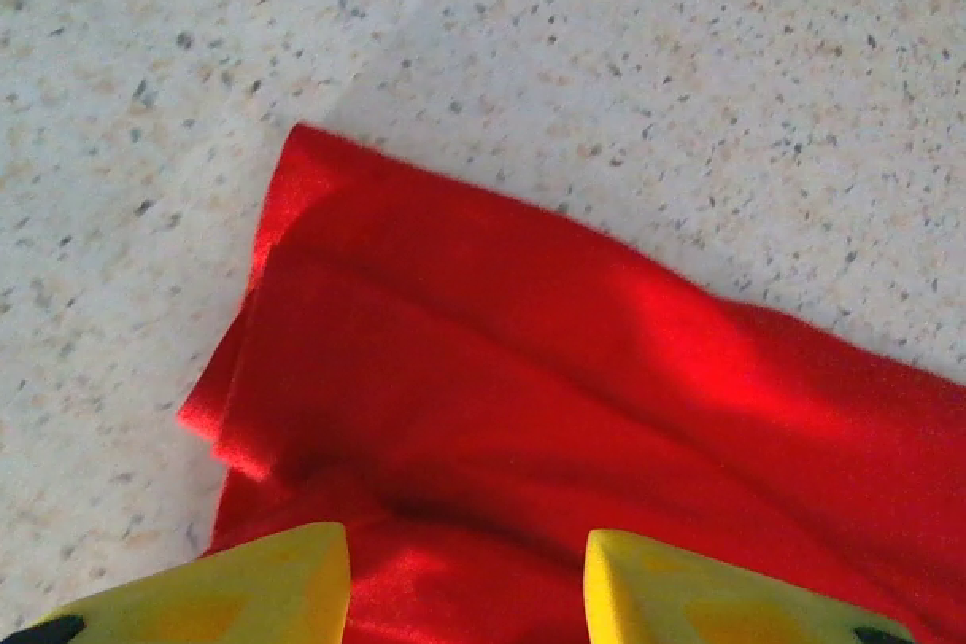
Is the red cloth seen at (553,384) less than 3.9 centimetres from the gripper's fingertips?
nope

